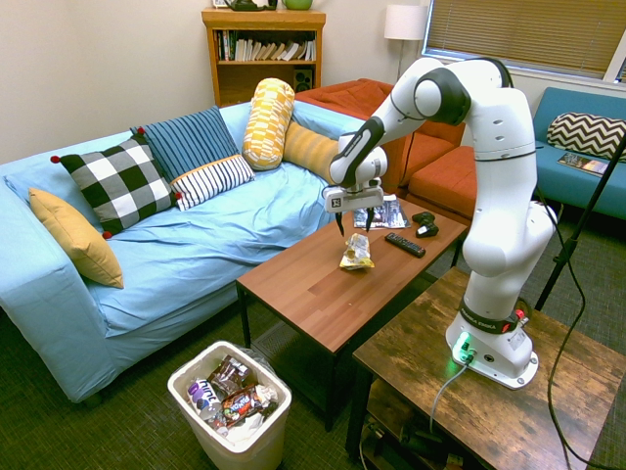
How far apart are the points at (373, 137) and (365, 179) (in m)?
0.178
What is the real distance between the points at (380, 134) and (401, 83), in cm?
12.5
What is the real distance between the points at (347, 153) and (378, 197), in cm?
28.7
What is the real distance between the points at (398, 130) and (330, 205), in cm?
39.3
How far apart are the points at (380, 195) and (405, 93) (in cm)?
44.8
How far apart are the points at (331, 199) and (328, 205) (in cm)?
2.2
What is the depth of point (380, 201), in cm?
128.6
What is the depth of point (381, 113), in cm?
93.8
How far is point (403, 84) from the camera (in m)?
0.865
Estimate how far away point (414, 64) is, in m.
0.842
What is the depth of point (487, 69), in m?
0.750
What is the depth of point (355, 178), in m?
1.084
